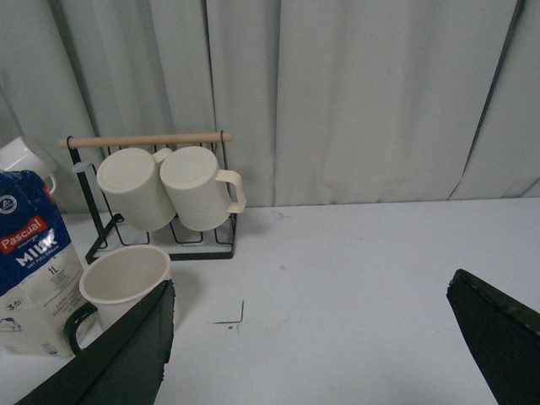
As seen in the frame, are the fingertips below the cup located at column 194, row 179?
yes
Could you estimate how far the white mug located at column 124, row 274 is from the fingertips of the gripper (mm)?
367
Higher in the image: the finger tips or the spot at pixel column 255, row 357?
the finger tips
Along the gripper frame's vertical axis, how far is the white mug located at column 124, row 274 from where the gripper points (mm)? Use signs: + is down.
208
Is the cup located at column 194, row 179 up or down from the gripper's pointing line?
down
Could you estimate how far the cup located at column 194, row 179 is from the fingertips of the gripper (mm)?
335
